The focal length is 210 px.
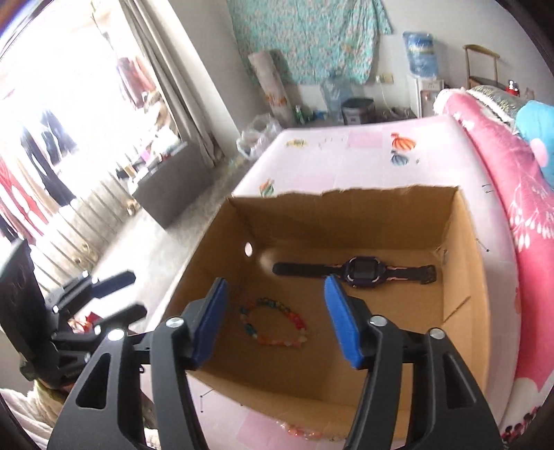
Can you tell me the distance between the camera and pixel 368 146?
0.448 meters

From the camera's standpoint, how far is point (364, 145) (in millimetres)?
457

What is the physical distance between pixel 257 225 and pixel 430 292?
0.874ft

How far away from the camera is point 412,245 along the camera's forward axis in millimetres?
247

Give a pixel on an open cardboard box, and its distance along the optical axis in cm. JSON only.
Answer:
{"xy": [346, 222], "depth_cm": 25.8}

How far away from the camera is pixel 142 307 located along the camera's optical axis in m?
0.146

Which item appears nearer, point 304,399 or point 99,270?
point 304,399

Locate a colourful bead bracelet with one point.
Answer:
(298,322)

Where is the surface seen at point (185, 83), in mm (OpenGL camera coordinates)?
(-717, 1172, -1310)

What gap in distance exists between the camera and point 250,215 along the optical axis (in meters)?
0.309

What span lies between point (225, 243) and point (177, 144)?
58.68 inches

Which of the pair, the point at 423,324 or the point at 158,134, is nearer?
the point at 423,324

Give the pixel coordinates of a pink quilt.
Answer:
(512, 194)

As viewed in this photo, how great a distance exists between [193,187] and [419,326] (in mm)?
1630

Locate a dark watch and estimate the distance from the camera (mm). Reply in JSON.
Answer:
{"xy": [363, 270], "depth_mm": 254}

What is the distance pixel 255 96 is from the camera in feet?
5.680

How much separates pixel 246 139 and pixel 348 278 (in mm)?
1541

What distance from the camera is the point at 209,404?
0.696ft

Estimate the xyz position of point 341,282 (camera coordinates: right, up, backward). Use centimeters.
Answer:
(9.0, -7.1, -26.9)

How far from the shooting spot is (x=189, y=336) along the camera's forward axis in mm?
70
